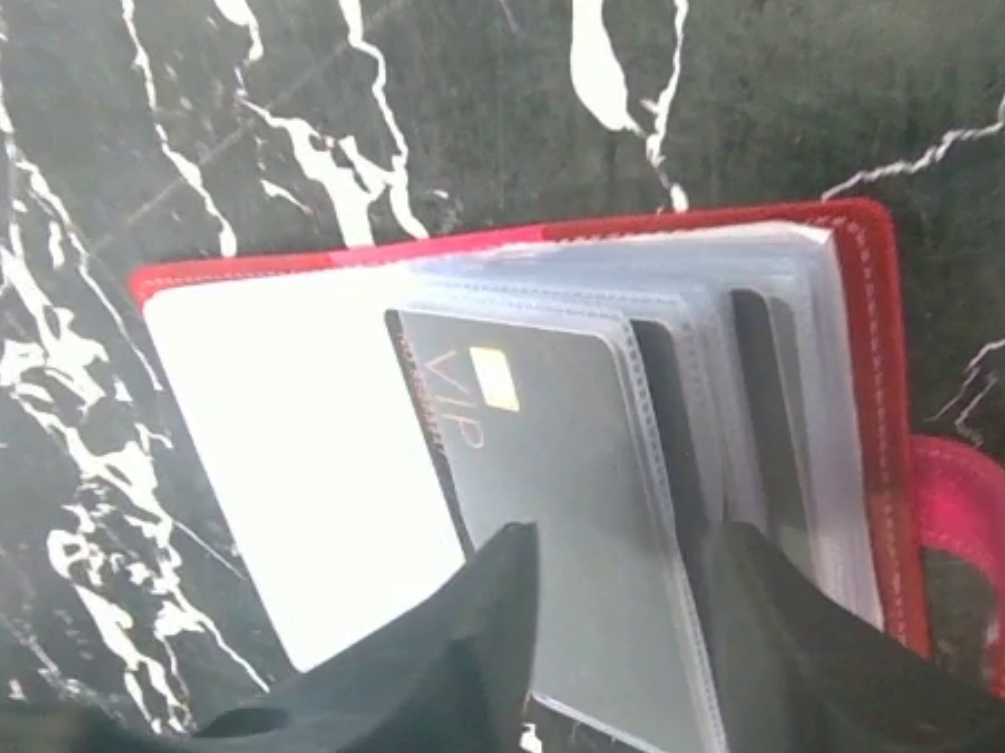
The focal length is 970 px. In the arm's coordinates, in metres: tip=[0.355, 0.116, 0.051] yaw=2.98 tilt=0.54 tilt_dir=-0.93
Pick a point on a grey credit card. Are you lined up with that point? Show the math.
Grey credit card: at (540, 451)
Going straight down, the gripper lands at: (619, 489)
Offset right in the image ≈ -0.015 m
Offset up in the image ≈ 0.002 m
Image right, in the arm's axes = (cos(yaw), sin(yaw)) = (cos(2.98), sin(2.98)) = (-0.987, 0.161)
Image up, in the arm's axes = (-sin(yaw), cos(yaw)) = (-0.161, -0.987)
Move = offset right × image right + offset up × image up = -0.015 × (-0.987, 0.161) + 0.002 × (-0.161, -0.987) = (0.014, -0.004) m
New position = tip + move = (0.355, 0.116) + (0.014, -0.004) = (0.369, 0.112) m
Length of the move = √(0.014² + (-0.004)²) = 0.015 m
Lined up (within 0.02 m)? 0.015 < 0.02, so yes
